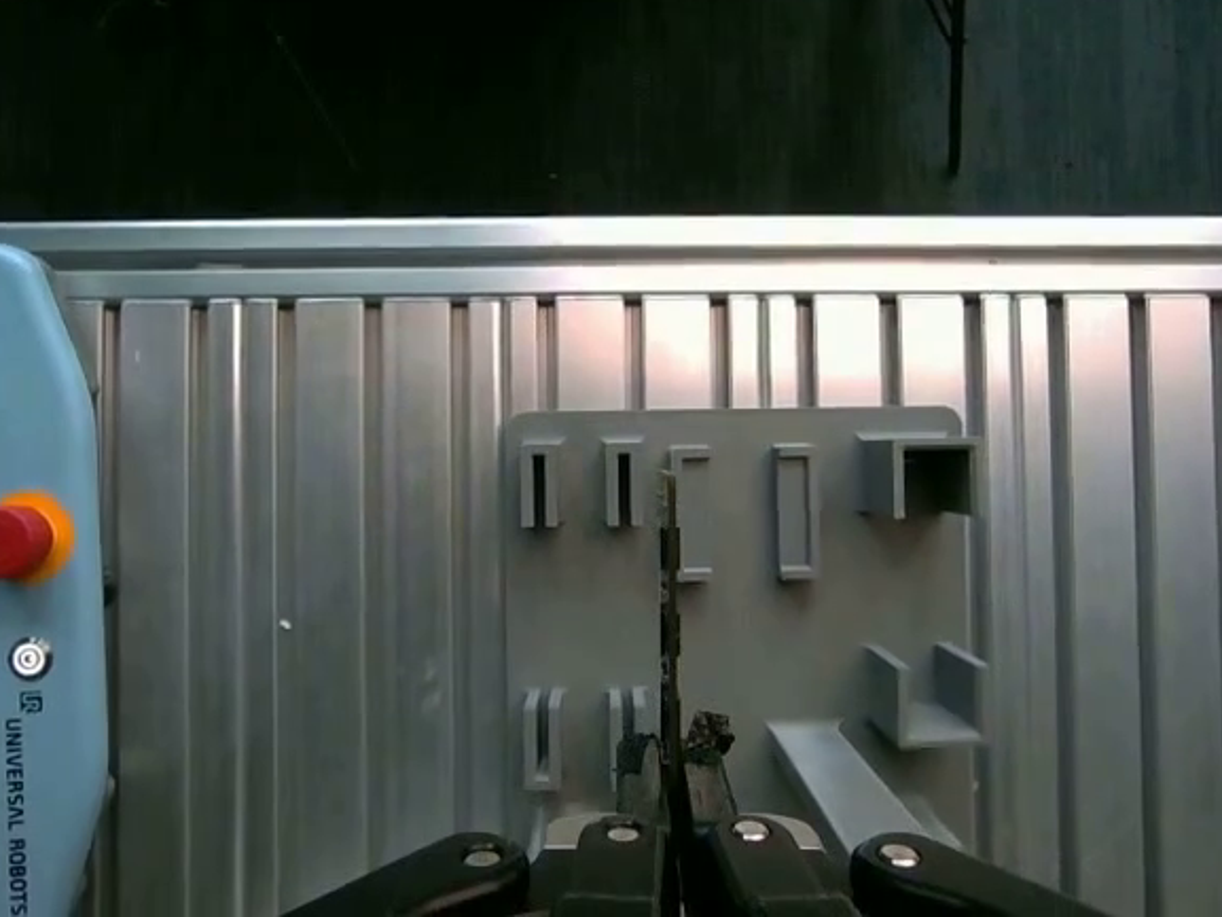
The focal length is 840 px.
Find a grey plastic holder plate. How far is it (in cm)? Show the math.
Pixel: (812, 598)
Edges: (508, 627), (966, 622)
Apparent size = √((966 - 508)² + (627 - 622)²) = 458 px
True size ≈ 20.7 cm
Depth = focal length × true size / apparent size = 840 × 20.7 / 458 = 38.0 cm
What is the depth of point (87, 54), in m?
1.200
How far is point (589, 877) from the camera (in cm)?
9.9
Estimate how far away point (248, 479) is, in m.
0.379
